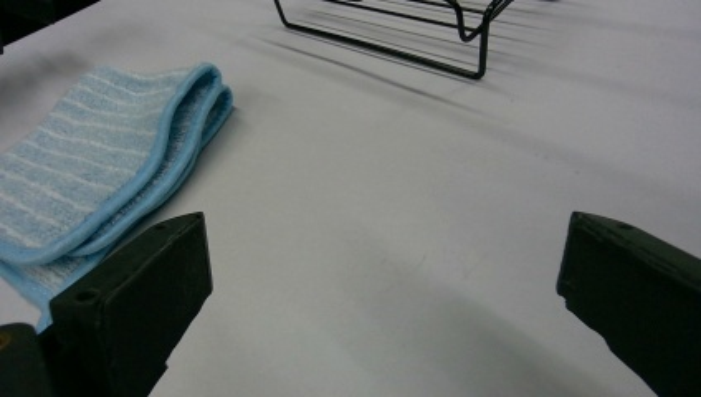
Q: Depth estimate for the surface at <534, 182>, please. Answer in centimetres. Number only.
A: 16.7
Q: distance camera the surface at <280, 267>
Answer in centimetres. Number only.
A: 16.9
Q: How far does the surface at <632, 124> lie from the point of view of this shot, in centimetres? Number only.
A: 17.6
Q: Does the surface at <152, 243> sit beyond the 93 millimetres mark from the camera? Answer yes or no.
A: no
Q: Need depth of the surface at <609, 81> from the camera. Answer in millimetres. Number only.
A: 198
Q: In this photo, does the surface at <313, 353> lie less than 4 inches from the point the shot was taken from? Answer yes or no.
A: no
